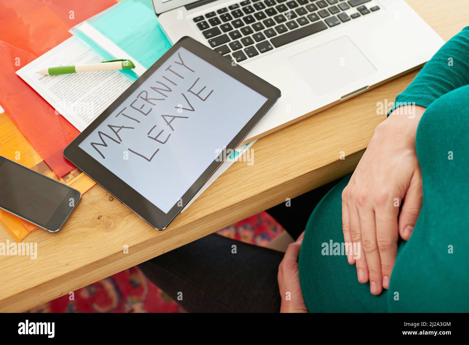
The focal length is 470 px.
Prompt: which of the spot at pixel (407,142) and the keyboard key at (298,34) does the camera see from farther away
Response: the keyboard key at (298,34)

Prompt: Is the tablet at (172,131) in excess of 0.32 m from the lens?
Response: yes

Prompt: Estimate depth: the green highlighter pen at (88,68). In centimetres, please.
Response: Approximately 69.3 cm.

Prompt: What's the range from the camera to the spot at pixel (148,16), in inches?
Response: The camera is 29.7 in from the spot at pixel (148,16).

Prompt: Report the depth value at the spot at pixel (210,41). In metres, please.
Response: The camera is 0.715 m from the spot at pixel (210,41).

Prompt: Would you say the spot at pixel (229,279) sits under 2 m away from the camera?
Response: yes

